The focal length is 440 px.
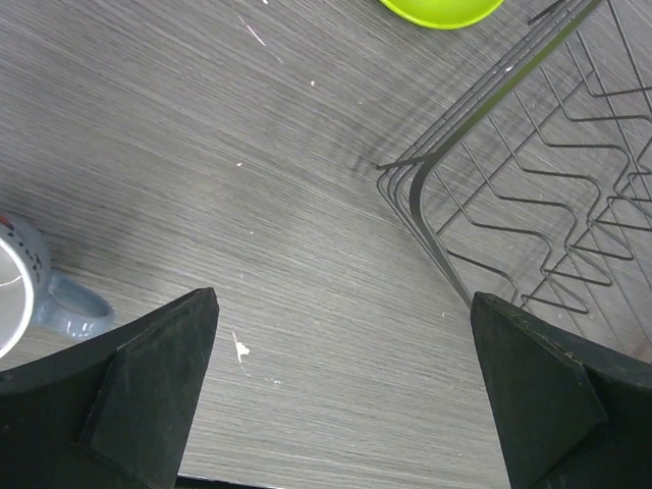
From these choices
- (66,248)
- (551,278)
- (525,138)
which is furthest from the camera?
(551,278)

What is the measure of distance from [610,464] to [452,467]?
38.1 centimetres

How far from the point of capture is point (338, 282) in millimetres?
327

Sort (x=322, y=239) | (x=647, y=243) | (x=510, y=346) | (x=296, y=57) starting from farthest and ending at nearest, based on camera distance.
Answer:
(x=647, y=243) > (x=322, y=239) > (x=296, y=57) > (x=510, y=346)

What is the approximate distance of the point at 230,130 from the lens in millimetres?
283

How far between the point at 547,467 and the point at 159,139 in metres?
0.258

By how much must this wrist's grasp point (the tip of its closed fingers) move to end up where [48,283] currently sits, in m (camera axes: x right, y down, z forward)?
(-0.141, 0.001, 0.073)

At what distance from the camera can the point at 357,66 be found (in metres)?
0.302

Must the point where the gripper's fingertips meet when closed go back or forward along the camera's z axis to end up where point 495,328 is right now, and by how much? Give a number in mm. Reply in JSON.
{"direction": "back", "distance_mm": 26}

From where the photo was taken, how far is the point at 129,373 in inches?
3.66

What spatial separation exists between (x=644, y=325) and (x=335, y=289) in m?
0.369

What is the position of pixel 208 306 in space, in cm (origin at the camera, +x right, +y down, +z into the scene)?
(-3.7, 2.0, 14.3)

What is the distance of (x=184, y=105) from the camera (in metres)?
0.272

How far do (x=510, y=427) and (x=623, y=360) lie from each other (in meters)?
0.039

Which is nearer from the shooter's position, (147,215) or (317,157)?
(147,215)

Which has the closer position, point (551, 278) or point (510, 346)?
point (510, 346)

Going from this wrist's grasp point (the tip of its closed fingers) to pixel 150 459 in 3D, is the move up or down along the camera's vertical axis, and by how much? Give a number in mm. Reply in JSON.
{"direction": "down", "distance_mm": 31}

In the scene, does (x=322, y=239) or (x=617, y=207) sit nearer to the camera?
(x=322, y=239)

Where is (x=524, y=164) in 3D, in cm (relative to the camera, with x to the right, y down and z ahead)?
(16.8, -6.8, 36.3)

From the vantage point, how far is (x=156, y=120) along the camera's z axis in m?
0.268

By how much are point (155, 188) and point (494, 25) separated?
27.6 cm

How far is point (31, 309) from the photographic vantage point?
18.5cm

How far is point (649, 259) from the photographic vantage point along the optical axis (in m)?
0.441

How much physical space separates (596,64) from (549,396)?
15.32 inches

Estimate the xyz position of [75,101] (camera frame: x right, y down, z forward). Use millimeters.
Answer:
(-140, -80, 253)

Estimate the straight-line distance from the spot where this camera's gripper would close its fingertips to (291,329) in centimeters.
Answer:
18.0

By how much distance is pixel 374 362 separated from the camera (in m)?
0.350
